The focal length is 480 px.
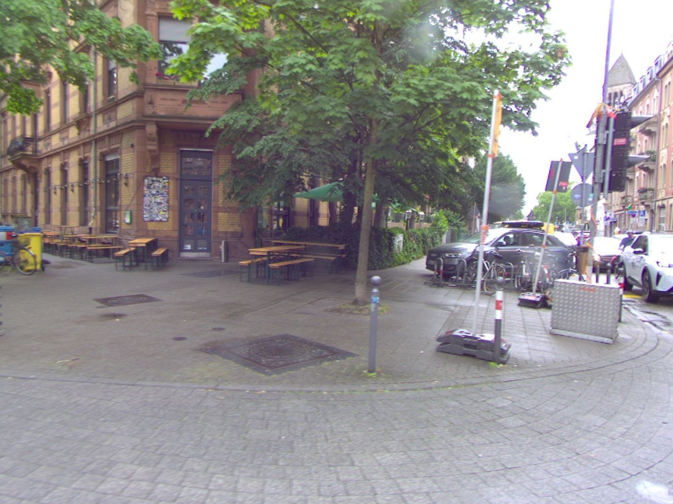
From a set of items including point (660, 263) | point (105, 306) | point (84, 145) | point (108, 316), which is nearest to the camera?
point (108, 316)

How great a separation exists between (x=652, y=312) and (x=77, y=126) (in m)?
19.9

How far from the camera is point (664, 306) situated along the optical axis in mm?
11677

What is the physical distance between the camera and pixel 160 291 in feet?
31.0

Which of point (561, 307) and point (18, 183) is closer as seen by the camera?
point (561, 307)

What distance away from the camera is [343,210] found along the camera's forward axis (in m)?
15.6

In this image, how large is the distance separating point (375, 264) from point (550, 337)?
8431mm

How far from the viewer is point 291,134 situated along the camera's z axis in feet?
38.3

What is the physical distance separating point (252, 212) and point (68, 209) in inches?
380

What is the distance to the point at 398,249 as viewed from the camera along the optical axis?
17891mm

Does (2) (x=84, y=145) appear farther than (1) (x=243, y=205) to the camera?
Yes

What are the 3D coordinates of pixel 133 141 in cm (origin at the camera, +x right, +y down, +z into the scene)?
(-662, -345, 1520)

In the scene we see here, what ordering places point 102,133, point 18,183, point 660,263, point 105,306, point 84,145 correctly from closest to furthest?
point 105,306 → point 660,263 → point 102,133 → point 84,145 → point 18,183

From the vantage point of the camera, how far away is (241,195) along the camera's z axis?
1373 centimetres

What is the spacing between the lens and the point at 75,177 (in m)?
19.2

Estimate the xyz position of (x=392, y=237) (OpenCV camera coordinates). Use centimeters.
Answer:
(195, -50, 1759)

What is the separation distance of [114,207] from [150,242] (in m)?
3.00

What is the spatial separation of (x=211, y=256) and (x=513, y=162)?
213 feet

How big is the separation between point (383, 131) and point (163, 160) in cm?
995

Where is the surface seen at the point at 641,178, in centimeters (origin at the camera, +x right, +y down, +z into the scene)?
(3122, -736, 5282)

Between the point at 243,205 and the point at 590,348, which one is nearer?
the point at 590,348

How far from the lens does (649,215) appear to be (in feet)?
161

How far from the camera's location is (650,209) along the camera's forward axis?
48.9 meters
